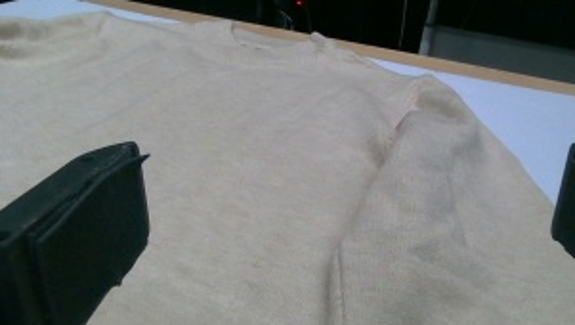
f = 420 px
**Quick one: point (553,8) or point (211,301), which is farther out from the camera? Answer in JSON.**
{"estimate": "point (553,8)"}

**Could you estimate how far point (404,127) is from the camera in centimeters? A rough figure will do. Answer in JSON.**
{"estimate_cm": 24}

**Can you tell how far point (566,92) is from the camera in centimeters? A rough figure will do. Answer in JSON.**
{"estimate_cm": 44}

**If I drew a straight line from point (211,301) to point (553,8), how long would it be in centimeters? A rough figure will do. Answer in JSON.**
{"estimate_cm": 164}

**Point (520,127) — depth in centimeters? A rough figure will do. Answer in JSON.**
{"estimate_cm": 33}

**How far back from the lens is point (298,113) in centimeters? A rough figure will do. Answer in JSON.**
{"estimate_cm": 34}

